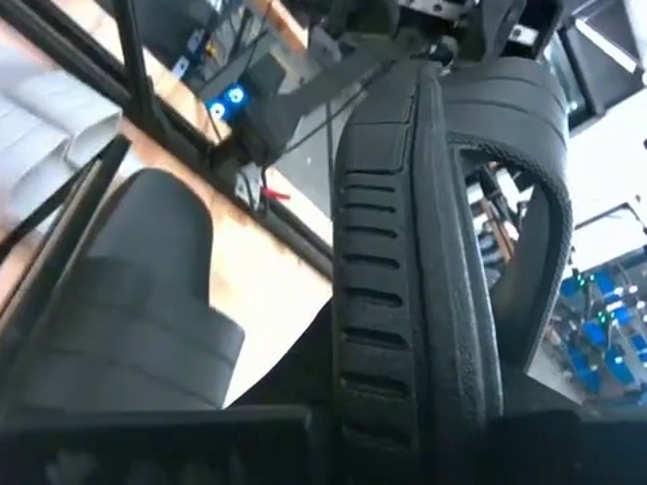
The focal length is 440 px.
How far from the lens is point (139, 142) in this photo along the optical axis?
2.014 feet

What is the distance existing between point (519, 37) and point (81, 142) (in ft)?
1.43

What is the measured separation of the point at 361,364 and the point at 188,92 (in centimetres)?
78.7

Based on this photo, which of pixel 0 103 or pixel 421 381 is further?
pixel 0 103

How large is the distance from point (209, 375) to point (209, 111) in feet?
2.04

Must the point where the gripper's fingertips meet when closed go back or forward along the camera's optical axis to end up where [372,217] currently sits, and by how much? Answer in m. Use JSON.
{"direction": "back", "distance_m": 0.030}

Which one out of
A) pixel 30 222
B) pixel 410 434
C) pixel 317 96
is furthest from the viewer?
pixel 317 96

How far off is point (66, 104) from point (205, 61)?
191.0 centimetres

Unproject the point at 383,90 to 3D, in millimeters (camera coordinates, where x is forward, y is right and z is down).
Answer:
(99, 14, -35)

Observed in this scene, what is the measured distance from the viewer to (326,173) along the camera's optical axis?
11.237 ft

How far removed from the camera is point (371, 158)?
86 millimetres

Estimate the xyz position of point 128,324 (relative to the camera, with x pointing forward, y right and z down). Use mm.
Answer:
(241, -105, 44)

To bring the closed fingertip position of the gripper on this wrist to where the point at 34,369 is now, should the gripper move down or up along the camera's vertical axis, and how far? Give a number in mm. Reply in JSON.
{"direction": "down", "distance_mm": 42}

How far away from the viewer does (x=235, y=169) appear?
0.69 m

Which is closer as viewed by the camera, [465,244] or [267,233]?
[465,244]

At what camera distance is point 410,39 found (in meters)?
0.31

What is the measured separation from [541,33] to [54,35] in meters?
0.57

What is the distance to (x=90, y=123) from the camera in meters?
0.47

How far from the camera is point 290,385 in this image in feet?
0.21

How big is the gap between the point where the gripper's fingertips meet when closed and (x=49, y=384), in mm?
178

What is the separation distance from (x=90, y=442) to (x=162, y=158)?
0.65 metres

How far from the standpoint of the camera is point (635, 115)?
473.5cm

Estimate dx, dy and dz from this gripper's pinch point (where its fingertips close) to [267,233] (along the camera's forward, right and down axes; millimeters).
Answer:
(656, -111, -33)

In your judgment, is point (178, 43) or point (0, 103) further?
point (178, 43)

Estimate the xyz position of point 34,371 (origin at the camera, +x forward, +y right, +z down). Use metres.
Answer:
(0.209, -0.134, 0.060)

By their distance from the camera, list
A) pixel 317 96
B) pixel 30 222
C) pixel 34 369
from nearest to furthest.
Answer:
pixel 34 369, pixel 30 222, pixel 317 96

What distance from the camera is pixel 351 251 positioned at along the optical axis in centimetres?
7.6
